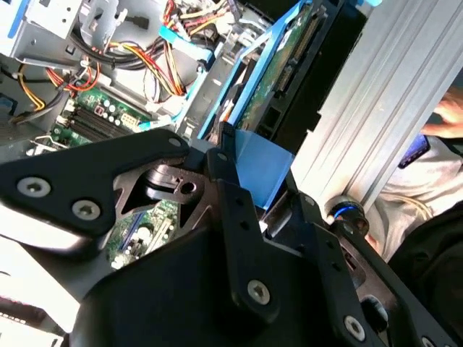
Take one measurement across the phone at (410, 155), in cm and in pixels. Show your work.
Real size: about 8.3 cm
Edges: (399, 167), (427, 139)
Size in the image = sqrt((427 - 399)^2 + (167 - 139)^2) = 40 px
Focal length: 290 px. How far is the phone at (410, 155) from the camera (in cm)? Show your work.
Depth = focal length * real size / size in the image = 290 * 8.3 / 40 = 60.2 cm
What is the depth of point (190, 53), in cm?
22.7
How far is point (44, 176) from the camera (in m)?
0.07
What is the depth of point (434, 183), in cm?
69.9
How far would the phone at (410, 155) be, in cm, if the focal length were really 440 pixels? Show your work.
Depth = focal length * real size / size in the image = 440 * 8.3 / 40 = 91.3 cm
